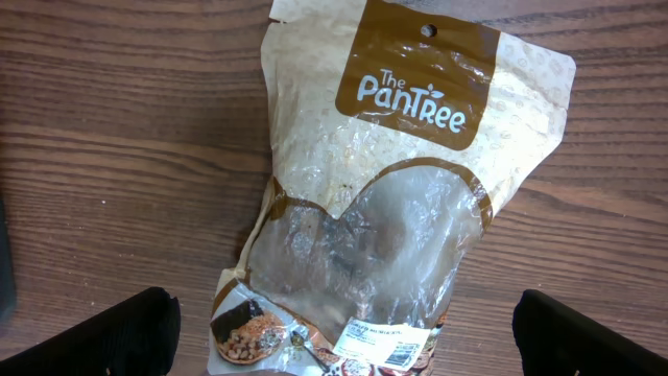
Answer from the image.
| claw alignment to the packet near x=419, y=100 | 40 millimeters right, then 39 millimeters up. |
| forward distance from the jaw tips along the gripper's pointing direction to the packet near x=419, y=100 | 92 millimeters. |
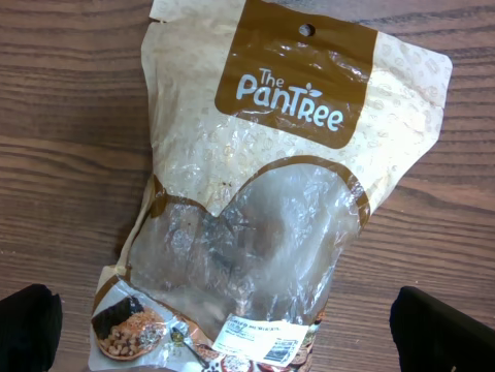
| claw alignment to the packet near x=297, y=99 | 39 millimeters right, then 39 millimeters up. |
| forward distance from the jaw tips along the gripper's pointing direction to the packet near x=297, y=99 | 91 millimeters. |
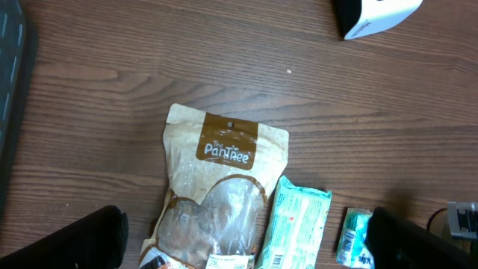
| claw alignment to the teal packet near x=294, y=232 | 69 millimeters right, then 175 millimeters down. |
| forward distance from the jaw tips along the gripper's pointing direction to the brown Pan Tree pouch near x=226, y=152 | 179 millimeters. |
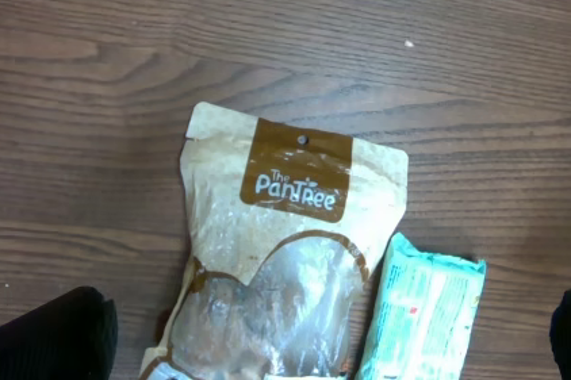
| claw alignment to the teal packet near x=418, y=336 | 69 millimeters right, then 175 millimeters down. |
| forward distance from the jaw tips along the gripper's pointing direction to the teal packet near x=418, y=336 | 151 millimeters. |
